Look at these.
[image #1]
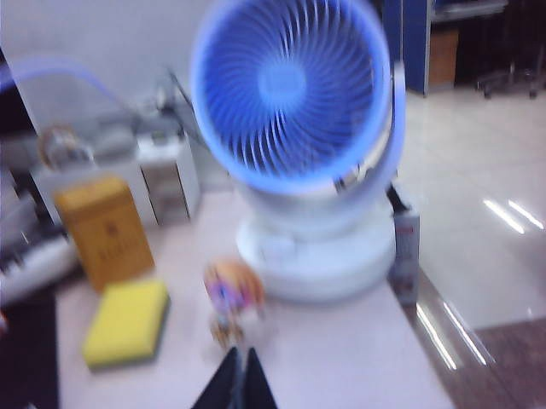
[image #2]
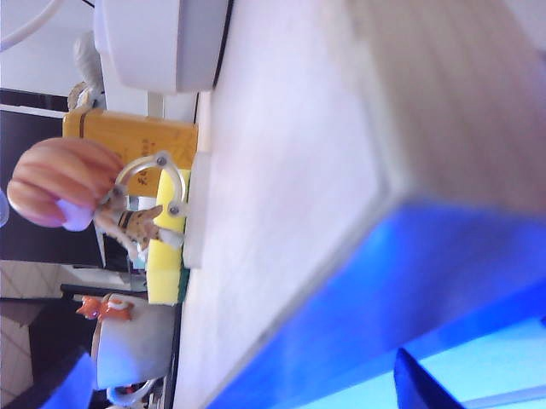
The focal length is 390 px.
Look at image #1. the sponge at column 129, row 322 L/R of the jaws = left
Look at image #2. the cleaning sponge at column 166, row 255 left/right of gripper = left
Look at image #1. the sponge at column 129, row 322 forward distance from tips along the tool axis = 22.3 cm
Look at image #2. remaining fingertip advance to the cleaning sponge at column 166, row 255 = 17.2 cm
